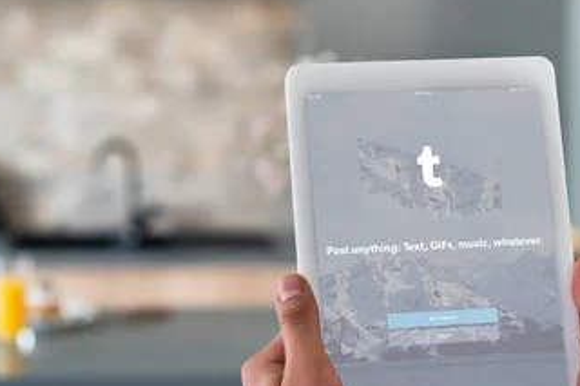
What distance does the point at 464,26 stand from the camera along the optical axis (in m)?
4.09

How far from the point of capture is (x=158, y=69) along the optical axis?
14.5 feet

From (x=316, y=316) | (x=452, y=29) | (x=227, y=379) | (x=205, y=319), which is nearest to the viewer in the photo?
(x=316, y=316)

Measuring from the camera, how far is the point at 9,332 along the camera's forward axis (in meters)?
2.63

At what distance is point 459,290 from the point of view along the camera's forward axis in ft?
3.19

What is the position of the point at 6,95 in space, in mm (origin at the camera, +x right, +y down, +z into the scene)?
(-944, -326, 4366)

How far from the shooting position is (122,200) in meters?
4.43

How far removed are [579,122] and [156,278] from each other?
1405 mm

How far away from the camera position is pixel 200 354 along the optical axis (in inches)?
101

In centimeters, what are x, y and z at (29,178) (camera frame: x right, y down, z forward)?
(-87, -5, 441)

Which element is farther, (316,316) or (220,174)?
(220,174)

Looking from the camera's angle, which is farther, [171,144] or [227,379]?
[171,144]

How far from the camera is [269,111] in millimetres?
4441

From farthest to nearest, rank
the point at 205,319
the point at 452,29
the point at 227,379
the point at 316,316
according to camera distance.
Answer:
the point at 452,29 → the point at 205,319 → the point at 227,379 → the point at 316,316

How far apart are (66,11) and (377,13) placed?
1.06 meters

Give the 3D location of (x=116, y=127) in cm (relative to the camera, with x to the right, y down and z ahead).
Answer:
(-58, -22, 441)

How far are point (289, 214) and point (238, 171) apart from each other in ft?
0.79

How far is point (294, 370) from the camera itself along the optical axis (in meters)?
0.90

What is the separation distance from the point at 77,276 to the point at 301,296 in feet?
9.81

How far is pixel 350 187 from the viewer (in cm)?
97

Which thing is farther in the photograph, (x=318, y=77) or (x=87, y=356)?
(x=87, y=356)

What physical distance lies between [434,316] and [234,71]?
3514mm

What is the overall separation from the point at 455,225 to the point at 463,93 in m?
0.11
